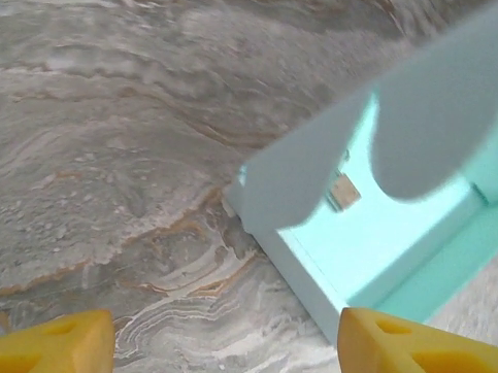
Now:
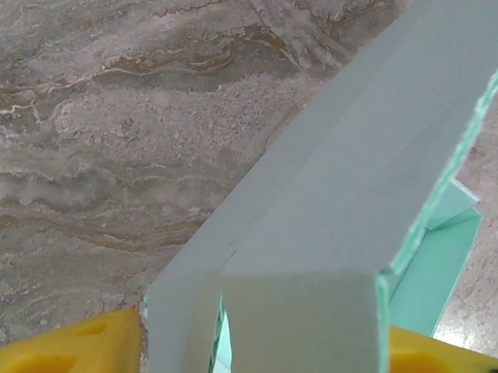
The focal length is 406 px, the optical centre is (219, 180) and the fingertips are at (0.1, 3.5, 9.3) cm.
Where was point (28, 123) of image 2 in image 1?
[160, 19]
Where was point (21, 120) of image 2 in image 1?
[155, 15]
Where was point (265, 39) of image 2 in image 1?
[378, 1]
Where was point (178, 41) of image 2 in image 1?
out of view
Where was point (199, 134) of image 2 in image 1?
[301, 67]
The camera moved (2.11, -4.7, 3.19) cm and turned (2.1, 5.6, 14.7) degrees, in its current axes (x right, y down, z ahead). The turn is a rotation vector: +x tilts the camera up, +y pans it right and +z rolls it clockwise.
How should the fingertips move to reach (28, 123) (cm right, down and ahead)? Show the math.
Match in image 1: (160, 19)
Lens distortion: small
Without the rotation = (160, 19) rotated by (-2.1, -5.6, -14.7) degrees = (82, 58)
Parallax in y = 58 − 123 = -65 px
Pixels from centre = 58 − 180 = -122 px
Depth = (focal length × move down − pixels from centre × move ahead) ÷ parallax = (406 × (-4.7) − (-122) × 3.19) ÷ (-65) = (-1908.2 − (-389.18)) ÷ (-65) = -1519.02 ÷ (-65) = 23.4 cm
Right of the camera = (x − centre x) × depth ÷ focal length = (28 − 219) × 23.4 ÷ 406 = -11.0 cm
Down from the camera = (y − centre y) × depth ÷ focal length = (123 − 180) × 23.4 ÷ 406 = -3.3 cm
From the fingertips = (right, down, depth) − fingertips = (-11.0, -3.3, 23.4) − (0.1, 3.5, 9.3) = (-11.1, -6.8, 14.1) cm
Between the fingers? no
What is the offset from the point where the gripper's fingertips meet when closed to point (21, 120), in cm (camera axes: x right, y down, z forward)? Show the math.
Match in image 1: (155, 15)
Lens distortion: small
Without the rotation = (155, 15) rotated by (-2.1, -5.6, -14.7) degrees = (76, 55)
Parallax in y = 55 − 120 = -65 px
Pixels from centre = 55 − 180 = -125 px
Depth = (focal length × move down − pixels from centre × move ahead) ÷ parallax = (406 × (-4.7) − (-125) × 3.19) ÷ (-65) = (-1908.2 − (-398.75)) ÷ (-65) = -1509.45 ÷ (-65) = 23.2 cm
Right of the camera = (x − centre x) × depth ÷ focal length = (21 − 219) × 23.2 ÷ 406 = -11.3 cm
Down from the camera = (y − centre y) × depth ÷ focal length = (120 − 180) × 23.2 ÷ 406 = -3.4 cm
From the fingertips = (right, down, depth) − fingertips = (-11.3, -3.4, 23.2) − (0.1, 3.5, 9.3) = (-11.4, -6.9, 13.9) cm
Between the fingers? no
